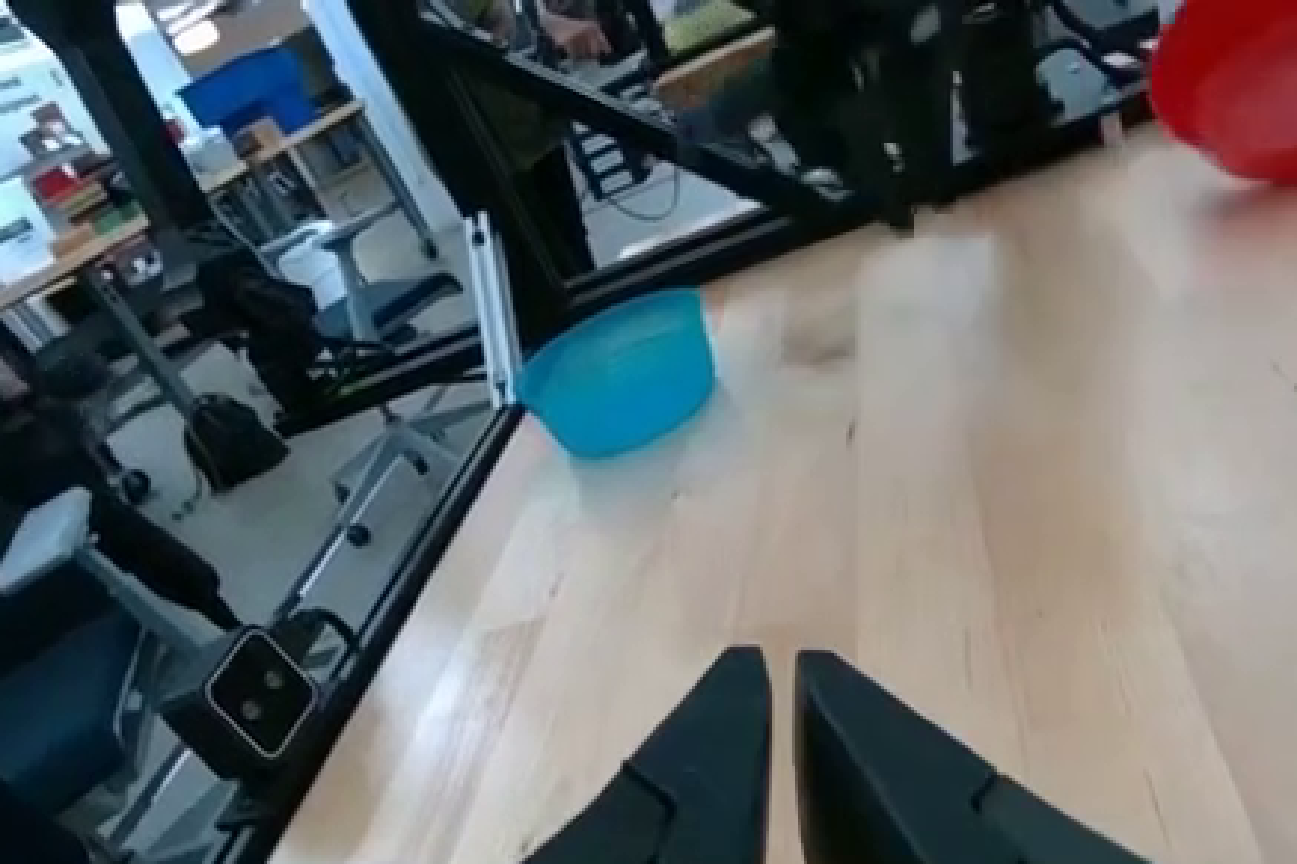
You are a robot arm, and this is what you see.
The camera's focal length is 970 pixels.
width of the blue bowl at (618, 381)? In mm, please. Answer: 100
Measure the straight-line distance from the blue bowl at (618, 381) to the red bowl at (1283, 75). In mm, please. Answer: 348
